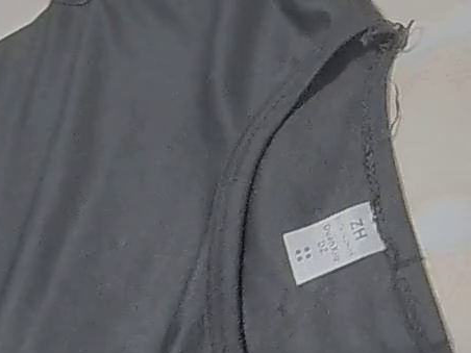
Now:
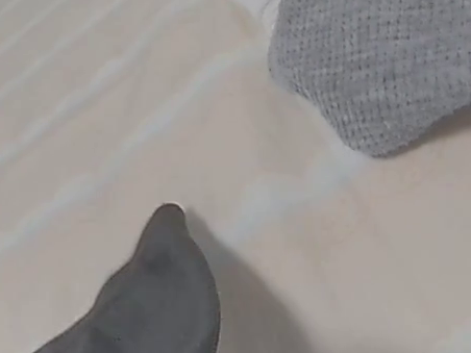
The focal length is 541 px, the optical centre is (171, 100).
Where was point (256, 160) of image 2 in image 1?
out of view
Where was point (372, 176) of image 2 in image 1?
out of view
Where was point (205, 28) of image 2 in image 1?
out of view
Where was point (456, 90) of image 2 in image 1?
out of view
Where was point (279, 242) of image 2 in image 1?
out of view
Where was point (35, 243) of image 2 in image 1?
out of view
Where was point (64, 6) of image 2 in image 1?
out of view
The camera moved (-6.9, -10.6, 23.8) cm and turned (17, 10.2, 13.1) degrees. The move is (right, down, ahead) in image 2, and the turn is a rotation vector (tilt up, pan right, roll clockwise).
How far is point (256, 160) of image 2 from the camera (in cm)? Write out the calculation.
Match in image 1: out of view, so can't triangulate
Depth ≈ 19.2 cm
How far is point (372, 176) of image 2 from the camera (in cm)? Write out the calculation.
Match in image 1: out of view, so can't triangulate
Depth ≈ 15.9 cm
